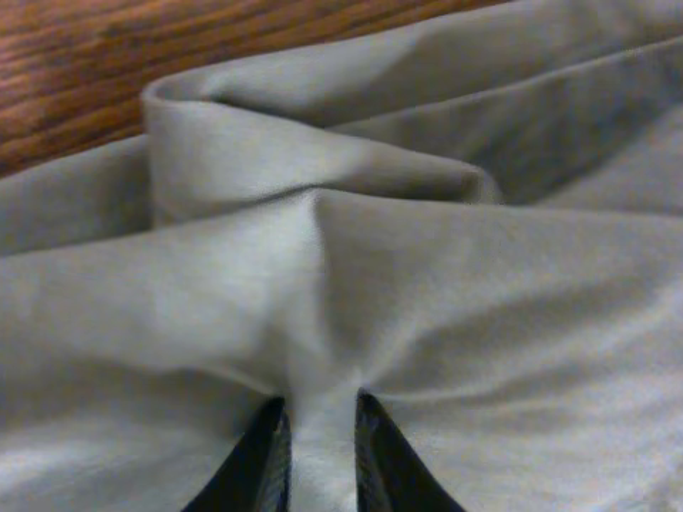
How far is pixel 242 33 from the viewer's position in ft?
0.28

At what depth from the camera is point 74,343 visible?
8.2 cm

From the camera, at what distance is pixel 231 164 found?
8.3 cm

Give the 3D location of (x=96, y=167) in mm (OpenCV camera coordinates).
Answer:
(-42, -15, 78)

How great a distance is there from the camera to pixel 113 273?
0.08 m

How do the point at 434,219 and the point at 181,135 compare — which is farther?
the point at 434,219

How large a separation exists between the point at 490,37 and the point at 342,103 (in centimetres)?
3.7

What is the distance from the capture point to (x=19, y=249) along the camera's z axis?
77mm

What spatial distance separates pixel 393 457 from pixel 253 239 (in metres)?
0.05

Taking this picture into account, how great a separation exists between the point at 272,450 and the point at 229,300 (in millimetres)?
31

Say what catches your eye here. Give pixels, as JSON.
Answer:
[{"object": "khaki cloth", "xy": [438, 285]}]

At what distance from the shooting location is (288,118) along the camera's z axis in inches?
3.56

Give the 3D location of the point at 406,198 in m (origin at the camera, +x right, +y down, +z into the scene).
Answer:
(0.015, -0.013, 0.107)

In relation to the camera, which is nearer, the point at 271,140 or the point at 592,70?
the point at 271,140

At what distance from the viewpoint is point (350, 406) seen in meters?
0.11

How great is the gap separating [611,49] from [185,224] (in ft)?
0.36

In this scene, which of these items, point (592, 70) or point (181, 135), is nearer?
point (181, 135)

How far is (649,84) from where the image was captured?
124 mm
